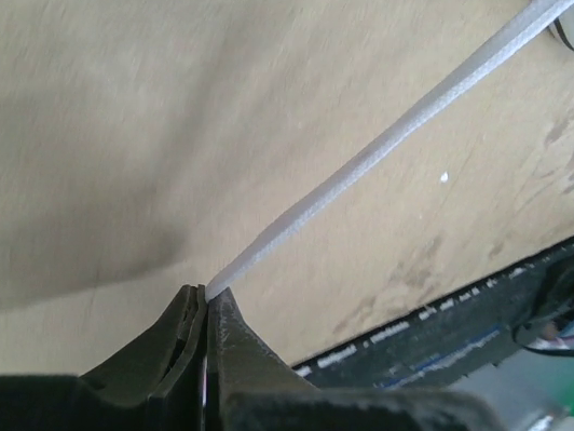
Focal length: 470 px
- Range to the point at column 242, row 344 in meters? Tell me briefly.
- About 0.092 m.
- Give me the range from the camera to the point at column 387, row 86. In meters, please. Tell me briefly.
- 0.166 m.
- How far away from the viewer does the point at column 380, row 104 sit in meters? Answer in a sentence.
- That's 0.168 m.
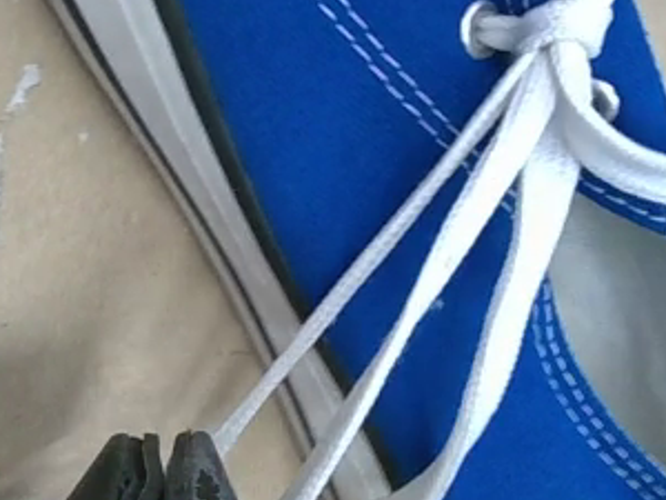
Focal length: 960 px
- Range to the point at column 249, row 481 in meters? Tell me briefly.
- About 0.185 m.
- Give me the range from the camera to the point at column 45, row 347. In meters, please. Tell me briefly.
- 0.155 m.
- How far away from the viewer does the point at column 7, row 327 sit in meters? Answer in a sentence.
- That's 0.150 m.
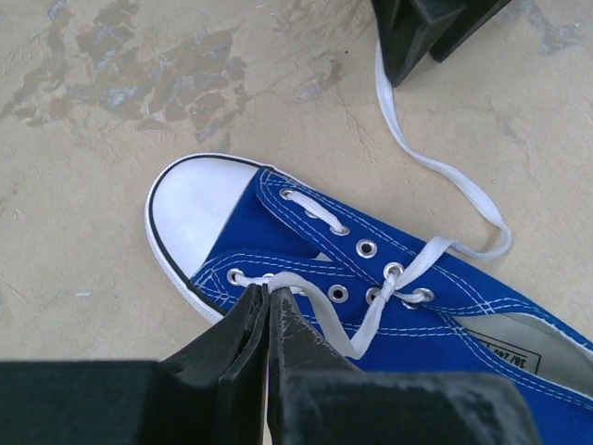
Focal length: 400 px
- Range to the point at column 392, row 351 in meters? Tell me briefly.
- About 0.184 m.
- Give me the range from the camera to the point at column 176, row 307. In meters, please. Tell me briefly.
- 0.233 m.
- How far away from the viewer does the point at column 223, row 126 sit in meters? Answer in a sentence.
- That's 0.267 m.
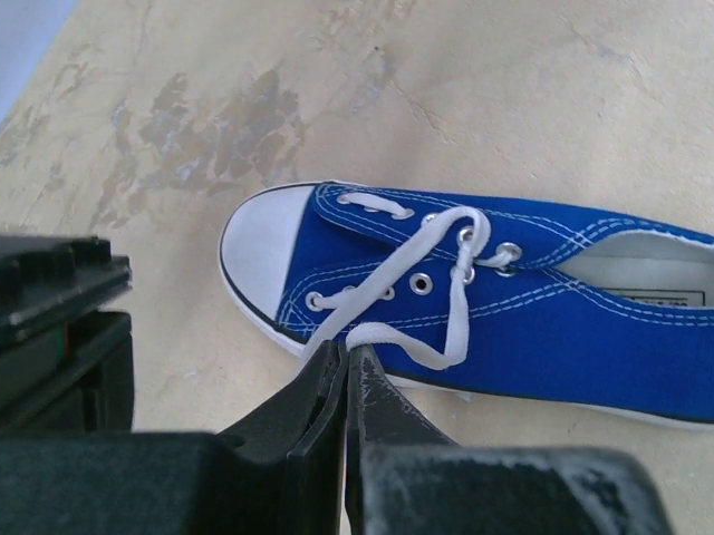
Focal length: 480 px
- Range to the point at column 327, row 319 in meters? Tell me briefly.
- About 0.210 m.
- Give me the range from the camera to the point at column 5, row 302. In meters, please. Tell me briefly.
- 0.092 m.
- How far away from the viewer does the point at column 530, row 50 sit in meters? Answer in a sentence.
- That's 0.258 m.
